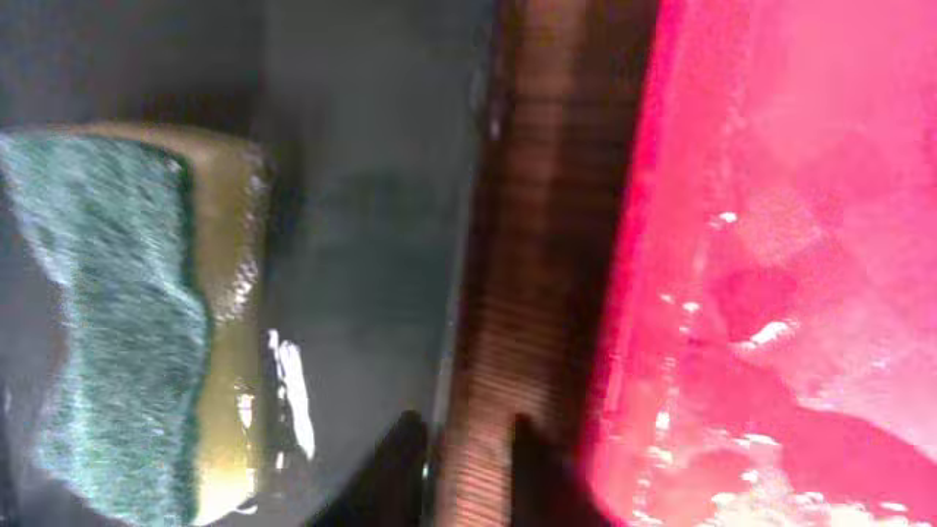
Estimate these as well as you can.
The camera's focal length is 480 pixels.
- the sponge near (138,195) left-right relation to gripper: Left.
- camera depth of the sponge near (138,195): 10.3 centimetres.
